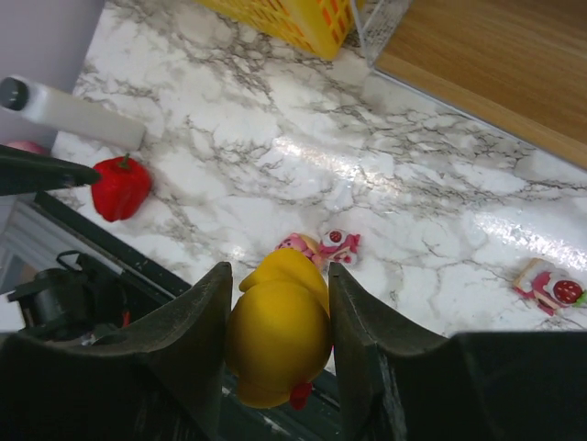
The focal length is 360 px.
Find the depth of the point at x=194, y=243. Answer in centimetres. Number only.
52.4
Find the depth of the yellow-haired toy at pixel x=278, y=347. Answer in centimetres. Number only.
11.3
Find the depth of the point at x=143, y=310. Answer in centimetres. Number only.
54.7
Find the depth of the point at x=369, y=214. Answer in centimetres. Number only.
44.2
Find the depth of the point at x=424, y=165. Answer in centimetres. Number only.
42.3
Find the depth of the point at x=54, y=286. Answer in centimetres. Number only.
44.4
